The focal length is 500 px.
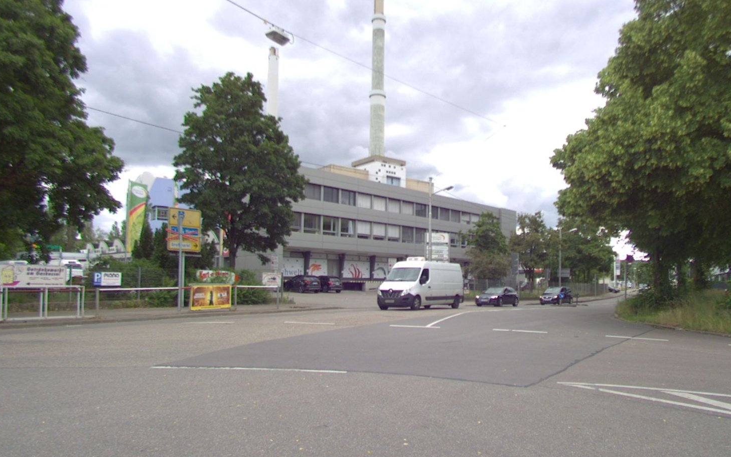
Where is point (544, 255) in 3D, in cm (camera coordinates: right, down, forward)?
(2100, 307, 5759)

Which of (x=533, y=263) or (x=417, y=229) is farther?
(x=417, y=229)

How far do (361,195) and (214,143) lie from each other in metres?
30.6

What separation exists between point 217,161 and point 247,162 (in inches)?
53.9

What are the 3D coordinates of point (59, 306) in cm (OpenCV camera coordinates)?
(-1093, 276, 1862)

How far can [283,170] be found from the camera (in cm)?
2522

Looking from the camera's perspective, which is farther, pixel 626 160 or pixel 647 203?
pixel 647 203

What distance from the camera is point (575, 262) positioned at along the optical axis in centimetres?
7147

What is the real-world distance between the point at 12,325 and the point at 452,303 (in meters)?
18.7

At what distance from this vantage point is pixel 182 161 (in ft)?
82.3

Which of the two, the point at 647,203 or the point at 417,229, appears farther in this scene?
the point at 417,229

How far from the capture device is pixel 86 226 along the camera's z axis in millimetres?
22216

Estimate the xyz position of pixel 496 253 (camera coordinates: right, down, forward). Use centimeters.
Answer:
(1323, 243, 4950)

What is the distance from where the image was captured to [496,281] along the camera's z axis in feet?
156

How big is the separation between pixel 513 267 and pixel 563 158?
73.2ft

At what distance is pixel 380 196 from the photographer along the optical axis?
195 feet

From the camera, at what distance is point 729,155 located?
572 inches

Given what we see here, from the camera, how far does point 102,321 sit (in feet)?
50.6

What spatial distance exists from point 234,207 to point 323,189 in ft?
98.1

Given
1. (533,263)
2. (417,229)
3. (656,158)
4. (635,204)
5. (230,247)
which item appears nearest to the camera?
(656,158)

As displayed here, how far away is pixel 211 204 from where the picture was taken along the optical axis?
1105 inches

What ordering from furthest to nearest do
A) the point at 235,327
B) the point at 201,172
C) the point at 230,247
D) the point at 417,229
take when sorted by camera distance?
the point at 417,229 > the point at 230,247 > the point at 201,172 > the point at 235,327

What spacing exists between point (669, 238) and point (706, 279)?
32001mm
